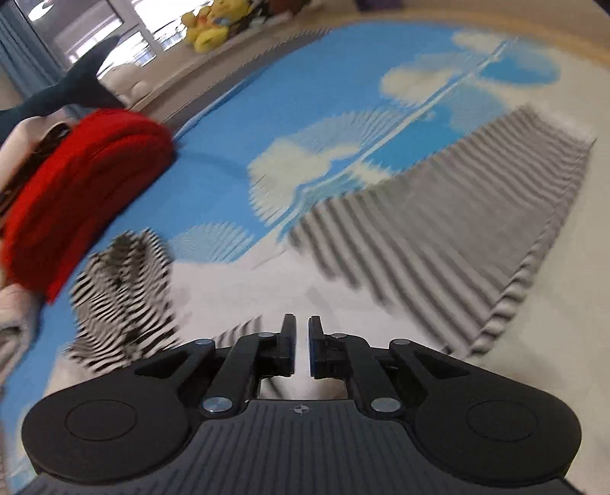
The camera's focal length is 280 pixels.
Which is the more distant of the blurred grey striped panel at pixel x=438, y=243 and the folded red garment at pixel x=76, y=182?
folded red garment

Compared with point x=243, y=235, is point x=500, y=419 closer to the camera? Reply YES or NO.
YES

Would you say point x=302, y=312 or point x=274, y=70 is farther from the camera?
point x=274, y=70

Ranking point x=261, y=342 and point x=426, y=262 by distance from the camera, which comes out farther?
point x=426, y=262

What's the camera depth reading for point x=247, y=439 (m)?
0.046

